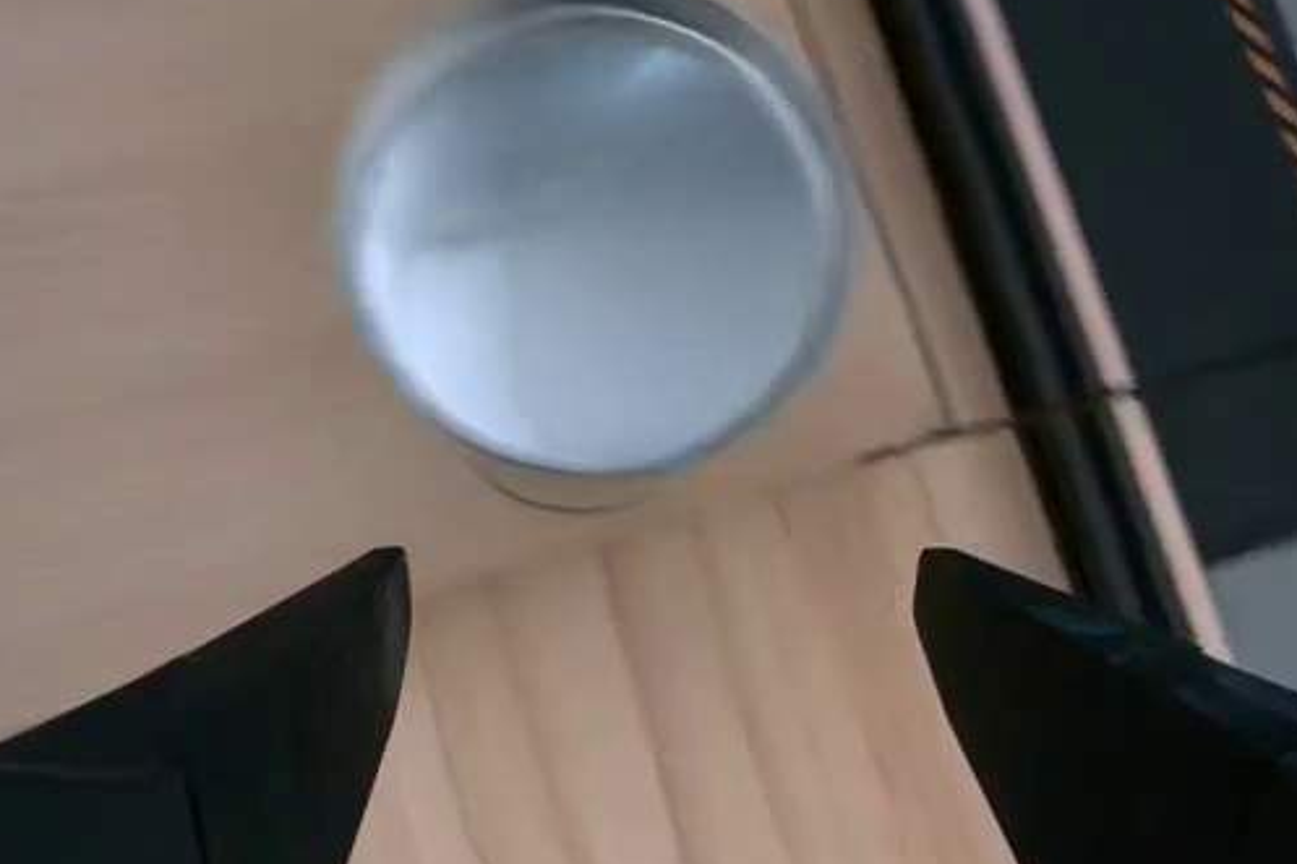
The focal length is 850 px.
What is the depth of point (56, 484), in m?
0.20
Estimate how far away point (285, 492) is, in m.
0.20
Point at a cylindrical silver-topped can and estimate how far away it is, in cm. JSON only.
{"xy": [593, 204], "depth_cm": 11.2}
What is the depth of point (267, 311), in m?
0.20
